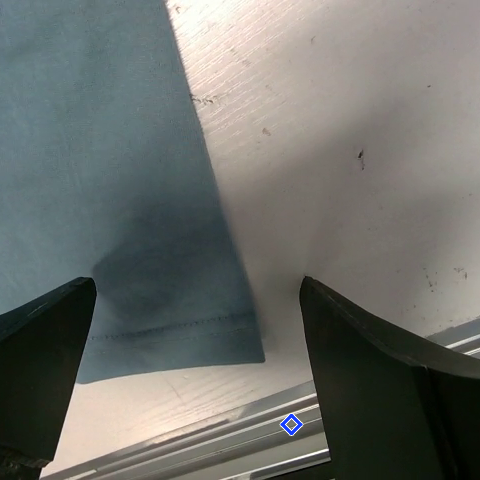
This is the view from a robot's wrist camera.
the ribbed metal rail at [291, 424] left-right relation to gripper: Right
